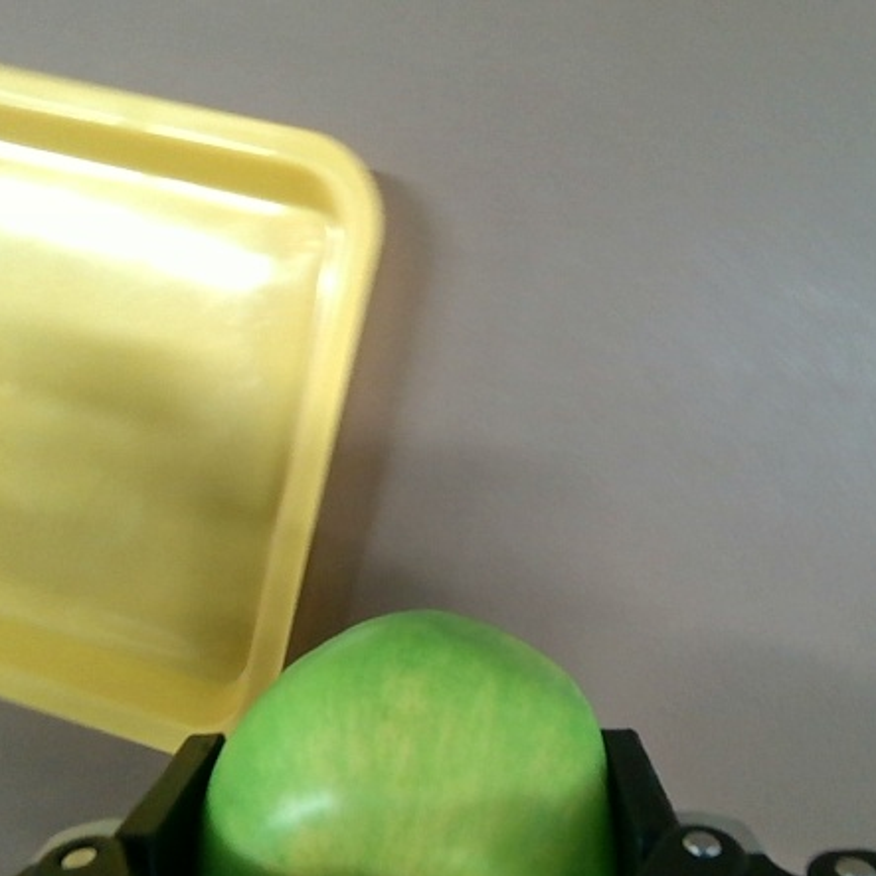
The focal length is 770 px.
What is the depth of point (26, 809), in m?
0.375
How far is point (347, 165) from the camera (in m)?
0.294
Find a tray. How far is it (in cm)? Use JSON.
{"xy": [95, 291], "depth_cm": 34.1}
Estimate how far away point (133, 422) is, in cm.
34.3
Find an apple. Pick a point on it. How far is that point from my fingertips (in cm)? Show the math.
Where the fingertips would meet: at (413, 756), depth ≈ 16.4 cm
Apple: at (408, 799), depth ≈ 11.3 cm
Ahead = object depth - fingertip depth = 11.3 - 16.4 = -5.1 cm
Right of the fingertips ≈ 0.3 cm
Down from the fingertips ≈ -1.2 cm
Distance = sqrt(ahead^2 + right^2 + down^2) = sqrt((-5.1)^2 + 0.3^2 + (-1.2)^2) = 5.2 cm
